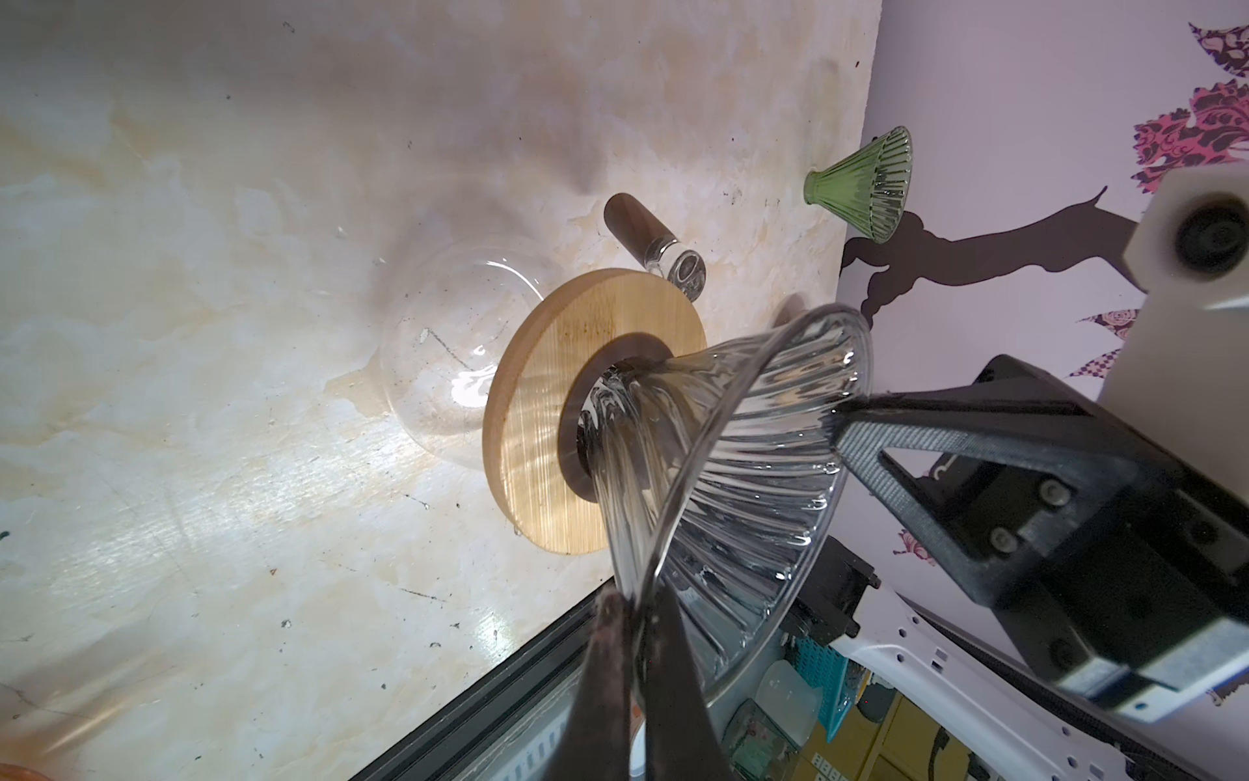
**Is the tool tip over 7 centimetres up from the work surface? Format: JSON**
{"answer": true}

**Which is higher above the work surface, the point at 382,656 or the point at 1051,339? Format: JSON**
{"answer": "point at 1051,339"}

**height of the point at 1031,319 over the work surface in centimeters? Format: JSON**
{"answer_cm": 20}

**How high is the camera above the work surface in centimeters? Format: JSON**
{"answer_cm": 23}

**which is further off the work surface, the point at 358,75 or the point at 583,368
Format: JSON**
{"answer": "point at 583,368"}

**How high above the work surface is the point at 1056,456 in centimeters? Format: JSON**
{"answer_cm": 23}

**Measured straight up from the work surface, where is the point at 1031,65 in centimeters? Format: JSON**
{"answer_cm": 14}

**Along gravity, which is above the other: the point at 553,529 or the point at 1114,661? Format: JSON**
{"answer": "point at 1114,661"}

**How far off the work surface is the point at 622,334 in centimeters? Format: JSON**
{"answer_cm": 12}

